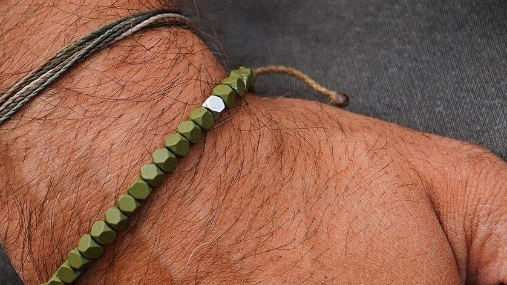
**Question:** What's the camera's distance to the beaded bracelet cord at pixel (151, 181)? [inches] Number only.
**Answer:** 10

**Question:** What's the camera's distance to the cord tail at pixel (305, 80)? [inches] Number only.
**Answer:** 11

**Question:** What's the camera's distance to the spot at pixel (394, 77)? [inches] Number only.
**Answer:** 12

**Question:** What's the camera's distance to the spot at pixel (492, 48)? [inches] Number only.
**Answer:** 11

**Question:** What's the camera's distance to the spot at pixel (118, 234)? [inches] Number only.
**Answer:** 10

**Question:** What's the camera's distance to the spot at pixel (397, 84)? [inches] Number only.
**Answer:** 12

